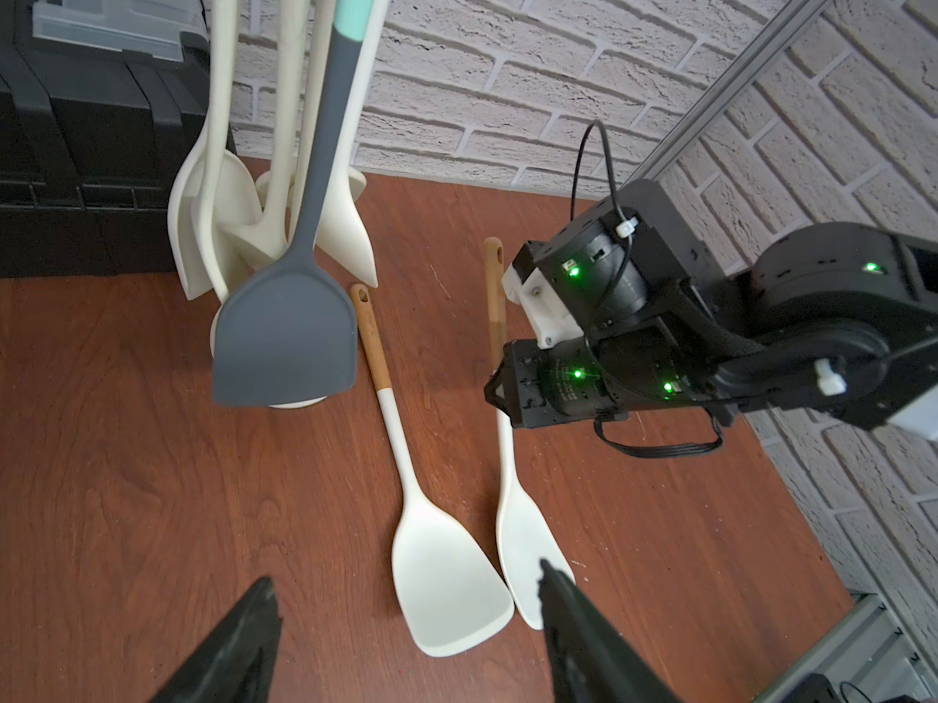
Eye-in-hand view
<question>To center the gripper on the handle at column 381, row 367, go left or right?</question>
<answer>left</answer>
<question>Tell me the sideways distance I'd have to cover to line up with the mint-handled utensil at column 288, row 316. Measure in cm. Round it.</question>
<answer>8 cm to the left</answer>
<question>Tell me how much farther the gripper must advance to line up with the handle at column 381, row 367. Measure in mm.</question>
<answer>309 mm</answer>
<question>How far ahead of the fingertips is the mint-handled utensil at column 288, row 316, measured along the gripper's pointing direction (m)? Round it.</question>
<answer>0.17 m</answer>
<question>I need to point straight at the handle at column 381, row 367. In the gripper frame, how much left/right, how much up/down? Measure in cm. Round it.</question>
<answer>3 cm to the left, 11 cm down</answer>
